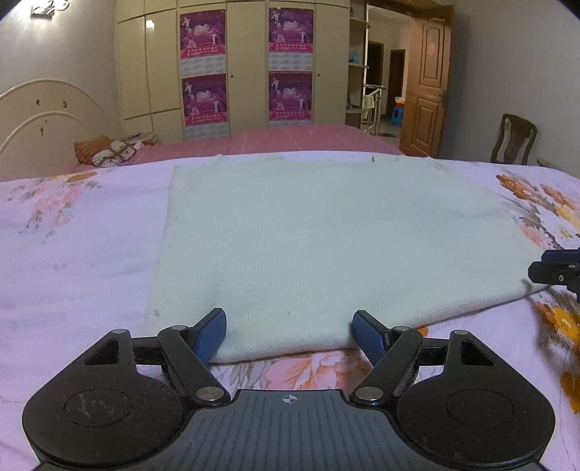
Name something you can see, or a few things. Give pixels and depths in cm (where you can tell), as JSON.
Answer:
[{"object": "bed", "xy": [73, 261], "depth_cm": 17.7}, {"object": "cloth", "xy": [326, 236], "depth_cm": 20.3}, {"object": "chair", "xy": [515, 140]}]

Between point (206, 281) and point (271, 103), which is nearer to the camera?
point (206, 281)

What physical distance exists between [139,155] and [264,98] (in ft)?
3.913

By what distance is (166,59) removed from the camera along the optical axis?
1.661 m

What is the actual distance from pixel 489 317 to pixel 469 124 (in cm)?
300.8

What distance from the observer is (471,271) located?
6.88 inches

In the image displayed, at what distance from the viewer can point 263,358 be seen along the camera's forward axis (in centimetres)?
13.0

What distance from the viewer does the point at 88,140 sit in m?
1.263

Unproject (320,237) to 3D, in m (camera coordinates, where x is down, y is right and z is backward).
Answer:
(-0.011, 0.024, -0.202)

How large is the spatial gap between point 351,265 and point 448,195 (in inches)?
7.20

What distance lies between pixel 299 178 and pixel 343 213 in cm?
6.9

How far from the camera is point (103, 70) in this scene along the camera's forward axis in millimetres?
1353

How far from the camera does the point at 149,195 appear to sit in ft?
0.812

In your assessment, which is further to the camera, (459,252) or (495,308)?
(459,252)

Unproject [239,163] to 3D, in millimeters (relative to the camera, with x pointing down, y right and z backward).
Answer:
(-101, -57, -293)

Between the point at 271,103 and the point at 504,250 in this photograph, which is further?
the point at 271,103

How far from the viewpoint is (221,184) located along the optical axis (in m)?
0.255

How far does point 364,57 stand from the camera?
90.40 inches
